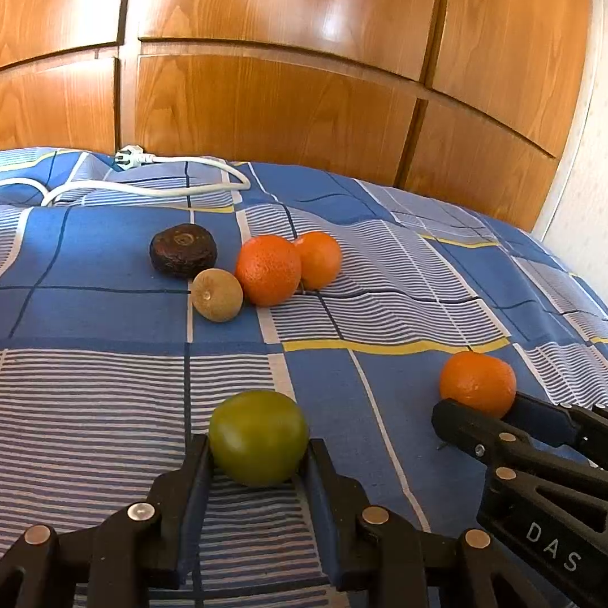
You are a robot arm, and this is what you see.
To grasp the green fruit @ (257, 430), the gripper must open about 31 millimeters.
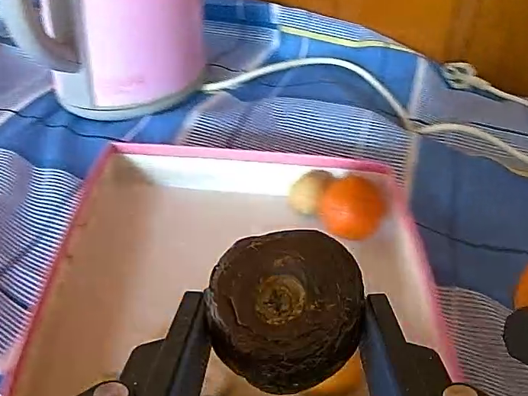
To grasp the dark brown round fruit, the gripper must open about 38 millimeters.
